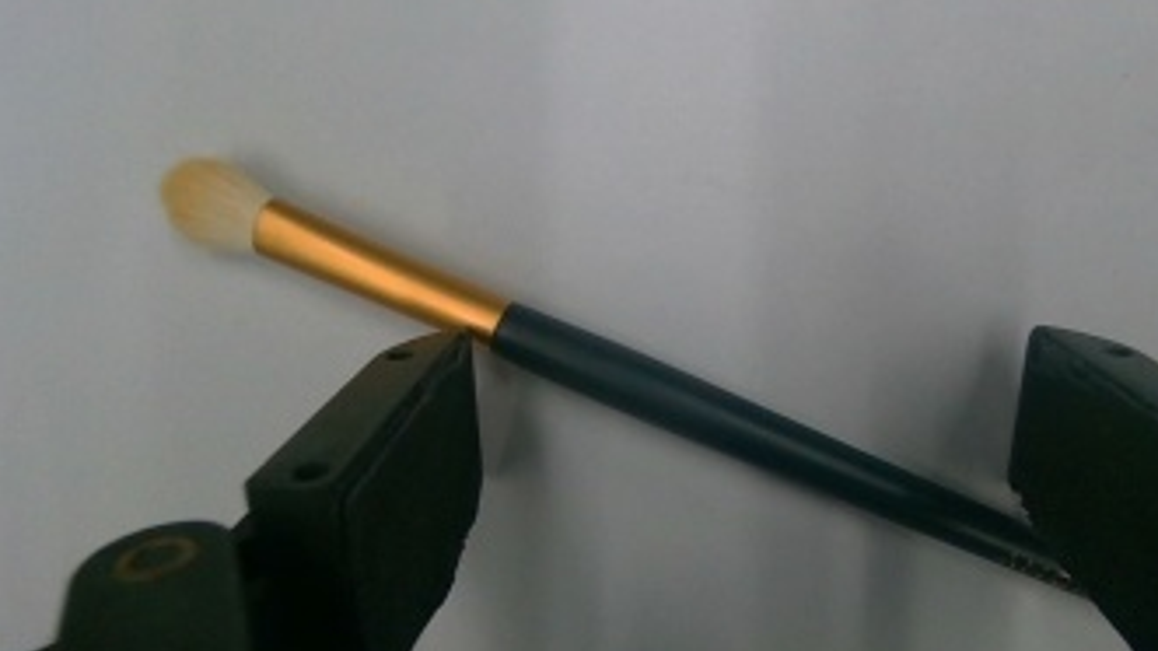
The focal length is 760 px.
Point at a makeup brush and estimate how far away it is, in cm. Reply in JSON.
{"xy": [229, 215], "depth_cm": 10.1}
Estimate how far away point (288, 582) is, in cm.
6.1
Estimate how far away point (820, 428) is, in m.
0.106
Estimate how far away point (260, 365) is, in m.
0.109
